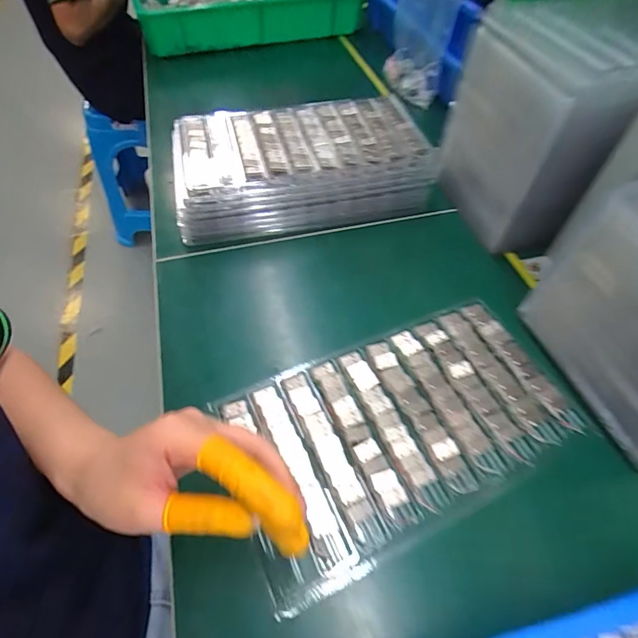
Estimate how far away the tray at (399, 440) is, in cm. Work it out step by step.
Opposite edges: (268, 590), (576, 410)
Real size ≈ 30.1 cm
Size in the image = √((576 - 268)² + (590 - 410)²) = 357 px
Focal length ≈ 400 px
Depth = focal length × real size / size in the image = 400 × 30.1 / 357 = 33.7 cm
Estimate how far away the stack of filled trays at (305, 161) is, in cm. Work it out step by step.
Opposite edges: (173, 181), (437, 154)
Real size ≈ 33.7 cm
Size in the image = √((437 - 173)² + (181 - 154)²) = 265 px
Depth = focal length × real size / size in the image = 400 × 33.7 / 265 = 50.9 cm
